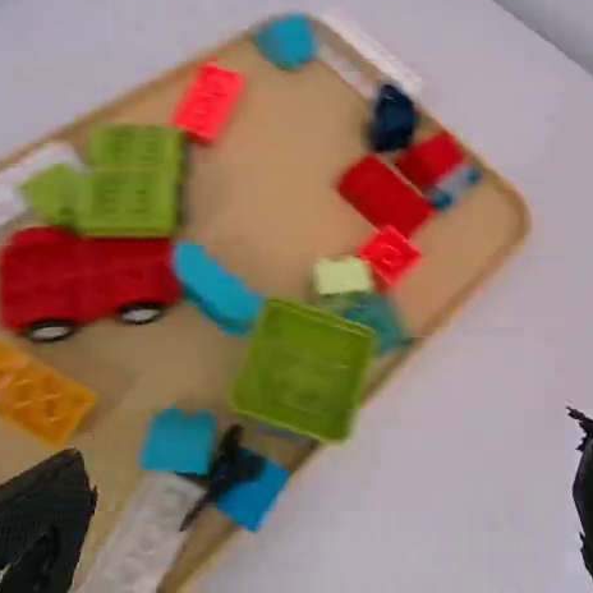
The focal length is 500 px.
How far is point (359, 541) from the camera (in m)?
0.272
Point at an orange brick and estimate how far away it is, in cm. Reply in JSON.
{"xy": [26, 391], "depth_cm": 25.2}
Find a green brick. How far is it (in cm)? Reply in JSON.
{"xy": [130, 180], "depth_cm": 29.3}
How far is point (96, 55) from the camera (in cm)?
37.4
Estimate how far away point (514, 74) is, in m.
0.442
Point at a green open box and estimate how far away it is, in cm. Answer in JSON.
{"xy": [303, 369], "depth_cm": 27.7}
